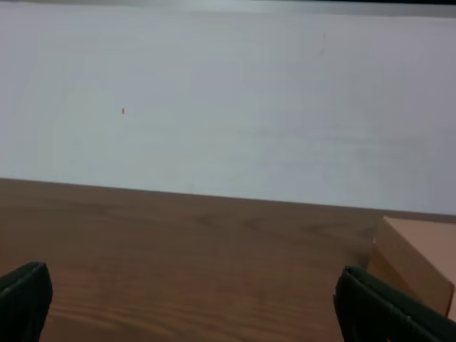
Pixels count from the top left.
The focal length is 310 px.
What's the distance from the claw tips to the tan box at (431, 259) in mm? Answer: 315 mm in a straight line.
